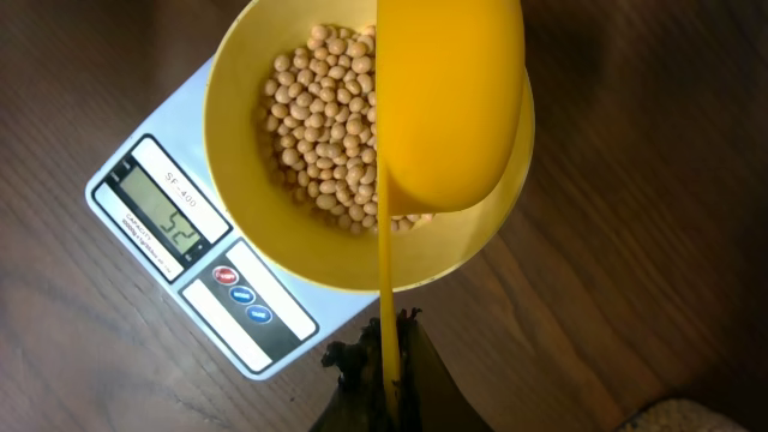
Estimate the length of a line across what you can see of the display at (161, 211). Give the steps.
Real span ≈ 5.0 cm
Edges: (129, 175), (191, 245)
Apparent span = √((191 - 129)² + (245 - 175)²) = 94 px
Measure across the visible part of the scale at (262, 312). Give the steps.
Real span ≈ 15.2 cm
Edges: (142, 123), (304, 351)
Apparent span = √((304 - 142)² + (351 - 123)²) = 280 px
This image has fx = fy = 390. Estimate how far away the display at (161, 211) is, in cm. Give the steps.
Distance from the camera = focal length × real span / apparent span = 390 × 5.0 / 94 = 20.7 cm
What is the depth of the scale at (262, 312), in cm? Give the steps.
Distance from the camera = focal length × real span / apparent span = 390 × 15.2 / 280 = 21.2 cm
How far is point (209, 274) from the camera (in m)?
0.22
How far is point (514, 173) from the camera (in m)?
0.14
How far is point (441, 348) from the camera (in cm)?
23.9
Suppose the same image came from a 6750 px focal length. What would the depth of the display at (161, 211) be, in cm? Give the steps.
Distance from the camera = focal length × real span / apparent span = 6750 × 5.0 / 94 = 359.0 cm
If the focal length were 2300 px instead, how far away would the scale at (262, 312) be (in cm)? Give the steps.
Distance from the camera = focal length × real span / apparent span = 2300 × 15.2 / 280 = 124.9 cm
